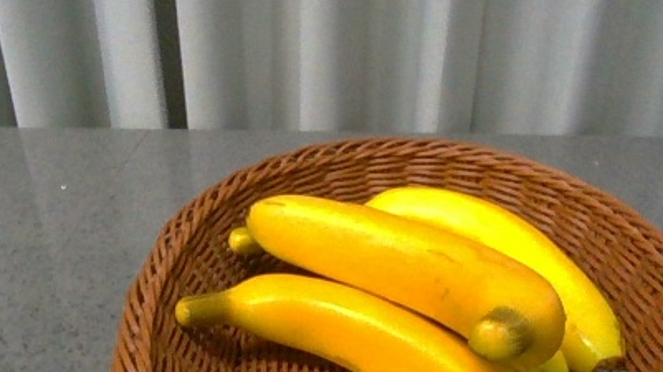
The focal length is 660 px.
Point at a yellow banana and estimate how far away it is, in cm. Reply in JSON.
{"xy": [412, 263], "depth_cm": 29.9}
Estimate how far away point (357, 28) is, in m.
0.63
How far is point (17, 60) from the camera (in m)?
0.63
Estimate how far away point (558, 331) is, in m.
0.24
